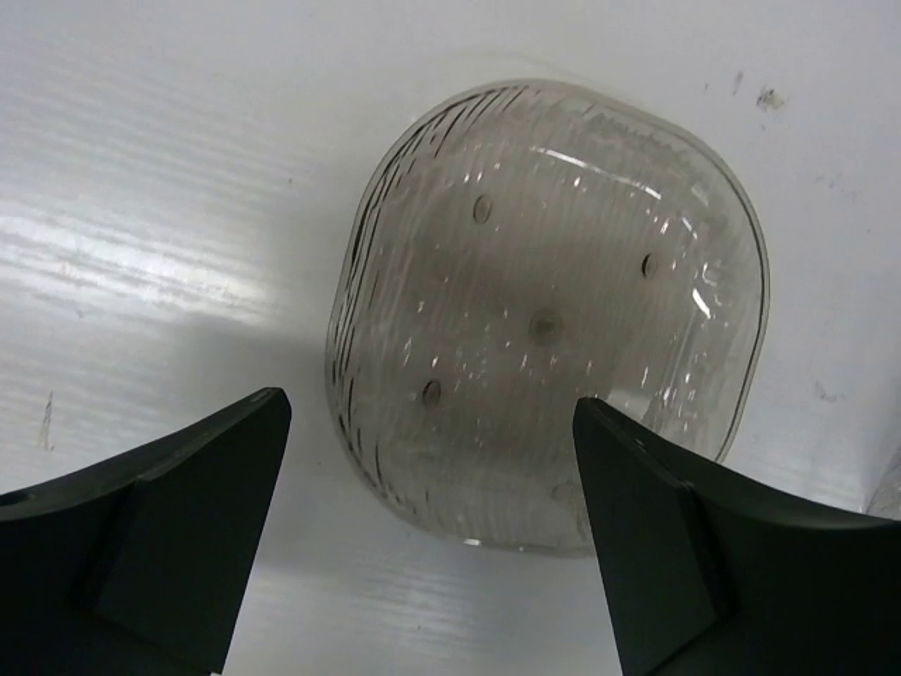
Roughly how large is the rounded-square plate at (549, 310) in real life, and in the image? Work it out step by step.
Actual span ≈ 15.8 cm
Opposite edges: (489, 542), (606, 98)
Span in the image = √((606 − 489)² + (542 − 98)²) = 459 px
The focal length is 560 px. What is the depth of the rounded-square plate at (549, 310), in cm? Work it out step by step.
Distance from the camera = focal length × actual span ÷ span in the image = 560 × 15.8 ÷ 459 = 19.3 cm
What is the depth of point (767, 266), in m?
0.211
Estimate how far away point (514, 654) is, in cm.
20.2
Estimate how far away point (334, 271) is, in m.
0.172
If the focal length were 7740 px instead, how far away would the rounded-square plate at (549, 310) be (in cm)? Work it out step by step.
Distance from the camera = focal length × actual span ÷ span in the image = 7740 × 15.8 ÷ 459 = 266.4 cm
